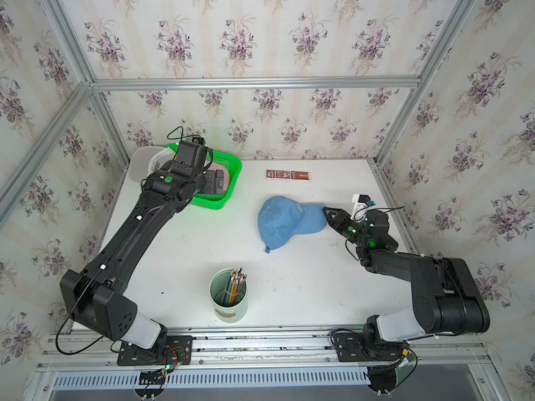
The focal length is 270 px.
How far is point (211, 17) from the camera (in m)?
0.833
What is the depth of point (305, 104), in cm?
107.0
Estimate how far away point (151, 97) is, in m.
1.033
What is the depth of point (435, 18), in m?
0.838
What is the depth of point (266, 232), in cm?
90.1
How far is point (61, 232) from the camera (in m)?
0.829
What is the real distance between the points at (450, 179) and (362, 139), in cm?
39.4
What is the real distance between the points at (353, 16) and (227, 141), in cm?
64.3
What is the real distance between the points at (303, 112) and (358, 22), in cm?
35.1
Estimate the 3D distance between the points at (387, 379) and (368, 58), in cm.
99.2
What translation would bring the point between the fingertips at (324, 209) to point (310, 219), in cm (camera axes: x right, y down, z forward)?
-5.2, 3.4, -0.1
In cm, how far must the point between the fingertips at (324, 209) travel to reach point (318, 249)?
13.8
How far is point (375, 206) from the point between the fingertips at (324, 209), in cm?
16.2
